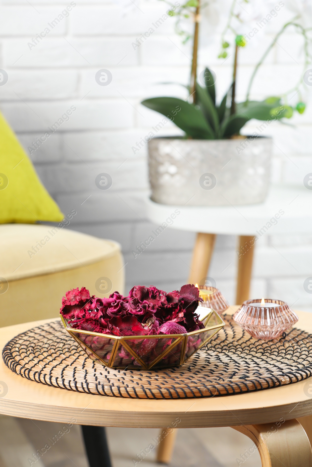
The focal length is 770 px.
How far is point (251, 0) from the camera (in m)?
1.44
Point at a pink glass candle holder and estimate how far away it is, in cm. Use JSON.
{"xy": [265, 318], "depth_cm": 100.0}
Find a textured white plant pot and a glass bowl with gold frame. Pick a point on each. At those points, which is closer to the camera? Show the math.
Textured white plant pot: at (209, 170), depth ≈ 151.9 cm
Glass bowl with gold frame: at (146, 345), depth ≈ 87.7 cm
Compare the depths: 87.7 < 151.9
Closer: glass bowl with gold frame
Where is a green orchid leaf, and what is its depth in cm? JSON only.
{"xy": [182, 116], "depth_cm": 148.7}
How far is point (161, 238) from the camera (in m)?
2.05
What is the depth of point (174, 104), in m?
1.49
